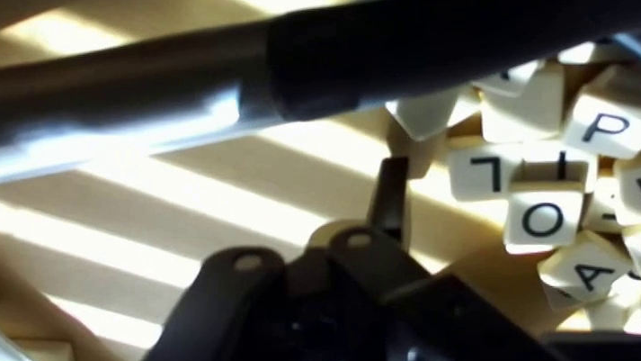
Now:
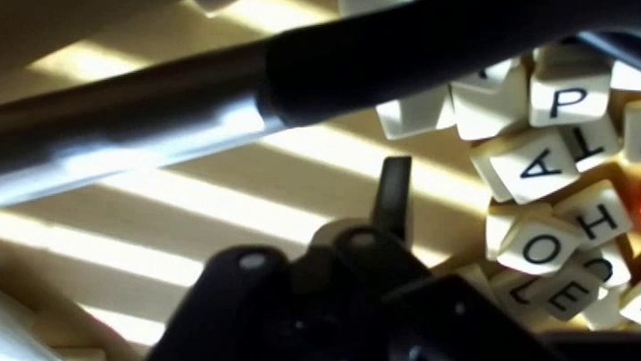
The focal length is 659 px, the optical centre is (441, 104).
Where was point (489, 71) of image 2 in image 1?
[512, 72]
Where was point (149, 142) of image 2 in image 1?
[128, 129]
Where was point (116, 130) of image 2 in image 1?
[91, 114]
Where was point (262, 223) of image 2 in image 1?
[254, 221]
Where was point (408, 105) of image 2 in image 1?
[422, 105]
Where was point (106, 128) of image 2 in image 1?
[79, 110]
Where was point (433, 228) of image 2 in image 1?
[436, 233]
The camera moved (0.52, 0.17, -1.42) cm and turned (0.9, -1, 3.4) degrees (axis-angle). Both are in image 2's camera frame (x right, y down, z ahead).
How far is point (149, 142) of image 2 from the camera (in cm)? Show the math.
In image 1: (128, 129)
Lens distortion: small
With the camera's turn undone = (128, 129) rotated by (-0.9, 1, -3.4) degrees = (144, 157)
Shift in y = 157 − 142 = 15 px
Pixels from centre = 157 − 104 = 53 px
Depth = (focal length × move down − pixels from centre × move ahead) / shift = (659 × 0.17 − 53 × (-1.42)) / 15 = (112.03 − (-75.26)) / 15 = 187.29 / 15 = 12.5 cm
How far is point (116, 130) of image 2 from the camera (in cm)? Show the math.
In image 1: (91, 114)
Lens distortion: small
With the camera's turn undone = (91, 114) rotated by (-0.9, 1, -3.4) degrees = (107, 144)
Shift in y = 144 − 130 = 14 px
Pixels from centre = 144 − 104 = 40 px
Depth = (focal length × move down − pixels from centre × move ahead) / shift = (659 × 0.17 − 40 × (-1.42)) / 14 = (112.03 − (-56.8)) / 14 = 168.83 / 14 = 12.1 cm
